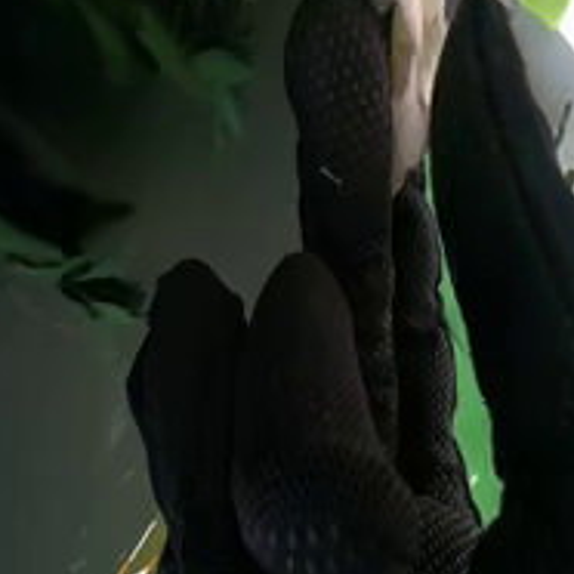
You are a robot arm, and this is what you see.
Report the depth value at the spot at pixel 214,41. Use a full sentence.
In camera coordinates, the spot at pixel 214,41 has a depth of 115 millimeters.
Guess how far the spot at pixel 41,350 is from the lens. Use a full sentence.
Seen from the camera, the spot at pixel 41,350 lies at a depth of 116 millimeters.
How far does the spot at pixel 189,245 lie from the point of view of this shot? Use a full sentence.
The z-distance from the camera to the spot at pixel 189,245 is 155 millimeters.
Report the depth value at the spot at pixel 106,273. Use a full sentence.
The photo places the spot at pixel 106,273 at a depth of 123 millimeters.
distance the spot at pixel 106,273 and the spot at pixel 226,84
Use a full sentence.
The real-world distance between the spot at pixel 106,273 and the spot at pixel 226,84 is approximately 55 millimeters.
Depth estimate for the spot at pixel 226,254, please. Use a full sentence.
From where the picture was taken, the spot at pixel 226,254 is about 185 millimeters away.
